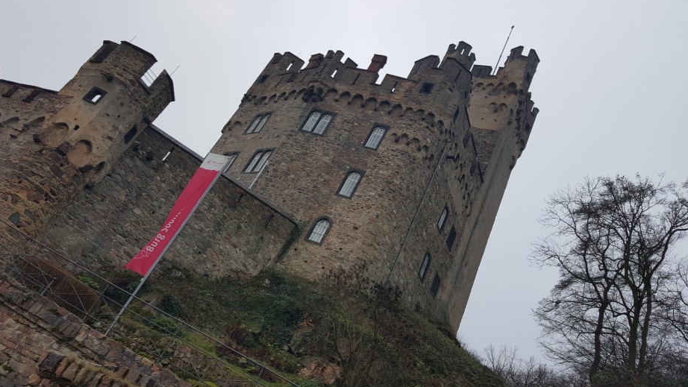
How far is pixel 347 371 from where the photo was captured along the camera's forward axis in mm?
13315

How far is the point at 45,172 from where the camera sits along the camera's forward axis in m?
14.5

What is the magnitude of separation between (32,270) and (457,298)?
2603 cm

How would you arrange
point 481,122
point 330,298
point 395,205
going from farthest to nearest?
point 481,122 > point 395,205 > point 330,298

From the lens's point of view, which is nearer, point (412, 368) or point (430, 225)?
point (412, 368)

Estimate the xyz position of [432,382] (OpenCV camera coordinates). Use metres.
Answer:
(2.96, 6.31, 16.43)

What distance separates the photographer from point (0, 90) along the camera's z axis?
17968mm

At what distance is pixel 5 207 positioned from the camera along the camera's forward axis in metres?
13.4

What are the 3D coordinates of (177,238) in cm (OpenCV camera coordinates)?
(-619, 167, 1825)

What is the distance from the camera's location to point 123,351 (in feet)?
34.6

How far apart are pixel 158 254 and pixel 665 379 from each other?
56.3 ft

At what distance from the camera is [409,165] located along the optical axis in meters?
23.6

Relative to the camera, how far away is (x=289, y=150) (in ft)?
81.9

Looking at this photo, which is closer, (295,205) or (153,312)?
(153,312)

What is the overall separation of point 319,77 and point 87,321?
1954 centimetres

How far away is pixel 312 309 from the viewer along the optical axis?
17295mm

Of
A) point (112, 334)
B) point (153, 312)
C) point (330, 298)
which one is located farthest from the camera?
point (330, 298)

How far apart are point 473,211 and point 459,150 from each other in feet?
20.8

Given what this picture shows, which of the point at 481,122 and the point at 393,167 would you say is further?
the point at 481,122

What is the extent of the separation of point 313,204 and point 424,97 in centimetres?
853

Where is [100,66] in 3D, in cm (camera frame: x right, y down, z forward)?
(-824, -429, 1647)

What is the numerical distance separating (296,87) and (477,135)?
14719 mm

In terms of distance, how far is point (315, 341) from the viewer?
15560 mm
